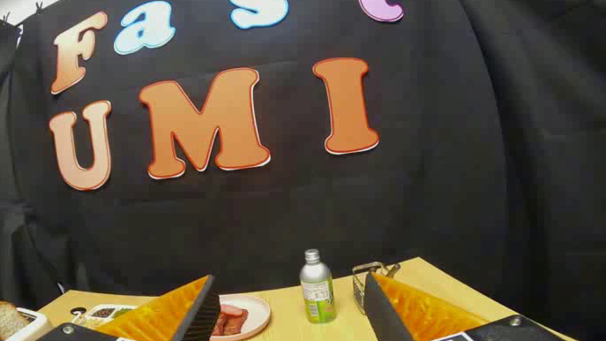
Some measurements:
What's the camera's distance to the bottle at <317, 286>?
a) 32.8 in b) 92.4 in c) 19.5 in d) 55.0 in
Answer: c) 19.5 in
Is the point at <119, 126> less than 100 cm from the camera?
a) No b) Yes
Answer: b) Yes
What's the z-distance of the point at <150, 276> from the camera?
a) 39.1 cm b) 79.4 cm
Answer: b) 79.4 cm
